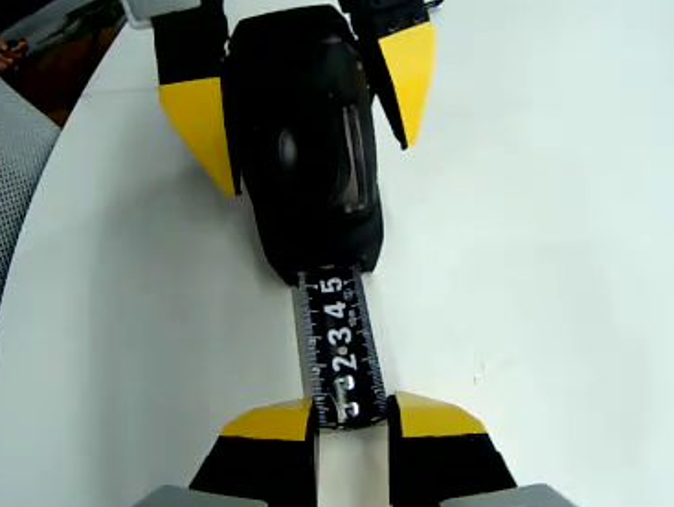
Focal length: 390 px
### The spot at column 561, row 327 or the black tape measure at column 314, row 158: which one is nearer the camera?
black tape measure at column 314, row 158

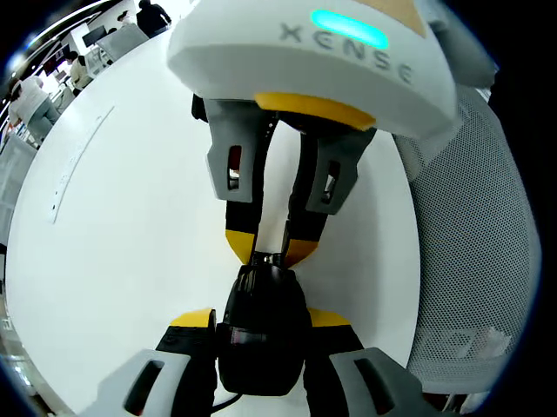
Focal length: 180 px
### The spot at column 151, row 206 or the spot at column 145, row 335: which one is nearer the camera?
spot at column 145, row 335

